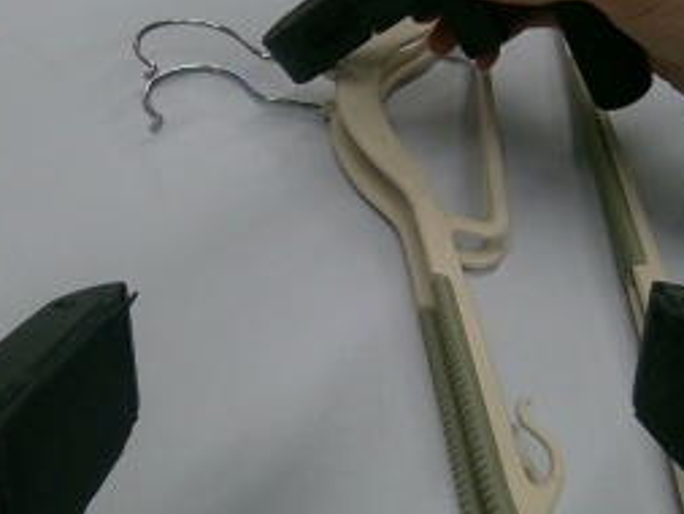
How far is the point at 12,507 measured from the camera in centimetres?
6.1

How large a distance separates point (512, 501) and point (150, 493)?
0.091 metres

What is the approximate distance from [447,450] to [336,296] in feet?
0.197

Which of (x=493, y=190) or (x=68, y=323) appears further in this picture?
(x=493, y=190)

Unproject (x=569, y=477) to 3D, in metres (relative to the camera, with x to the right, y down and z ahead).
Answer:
(0.063, 0.061, 0.162)

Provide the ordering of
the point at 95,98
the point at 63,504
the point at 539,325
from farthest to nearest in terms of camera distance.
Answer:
the point at 95,98, the point at 539,325, the point at 63,504

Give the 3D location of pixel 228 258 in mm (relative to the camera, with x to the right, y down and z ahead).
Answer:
(-39, 1, 198)

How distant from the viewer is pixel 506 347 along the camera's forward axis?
7.46 inches

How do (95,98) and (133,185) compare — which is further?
(95,98)

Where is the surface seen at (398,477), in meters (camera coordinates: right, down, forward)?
(0.015, 0.059, 0.155)

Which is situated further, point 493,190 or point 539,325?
point 493,190

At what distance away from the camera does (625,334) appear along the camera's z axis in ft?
0.656

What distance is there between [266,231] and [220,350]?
0.170 feet

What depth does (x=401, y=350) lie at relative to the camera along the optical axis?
18.3 centimetres

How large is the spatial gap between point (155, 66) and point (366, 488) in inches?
8.22

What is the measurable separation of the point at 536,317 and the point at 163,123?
0.539ft

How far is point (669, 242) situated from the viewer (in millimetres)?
235

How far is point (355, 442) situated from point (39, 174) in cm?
15.0

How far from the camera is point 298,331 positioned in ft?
0.598

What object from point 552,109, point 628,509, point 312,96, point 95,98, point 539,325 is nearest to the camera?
point 628,509

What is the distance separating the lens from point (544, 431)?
17.1 centimetres

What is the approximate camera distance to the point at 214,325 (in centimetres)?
17.9

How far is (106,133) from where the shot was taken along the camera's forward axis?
0.763ft
